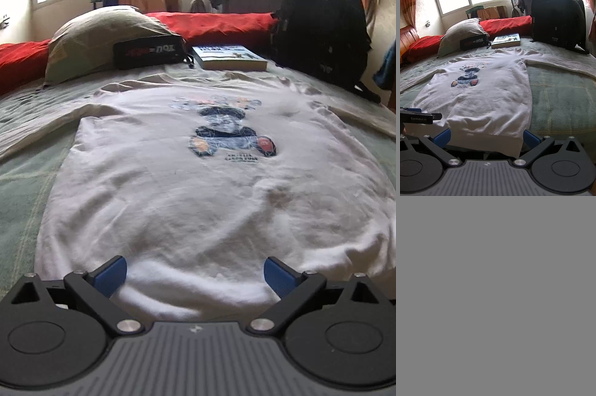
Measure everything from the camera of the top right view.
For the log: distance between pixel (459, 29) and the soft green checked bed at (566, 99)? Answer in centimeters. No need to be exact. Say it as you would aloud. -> ninety-two centimetres
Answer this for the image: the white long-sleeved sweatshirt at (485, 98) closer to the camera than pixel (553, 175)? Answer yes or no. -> no
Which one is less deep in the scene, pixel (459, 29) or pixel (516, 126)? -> pixel (516, 126)
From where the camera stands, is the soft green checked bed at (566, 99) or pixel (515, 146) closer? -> pixel (515, 146)
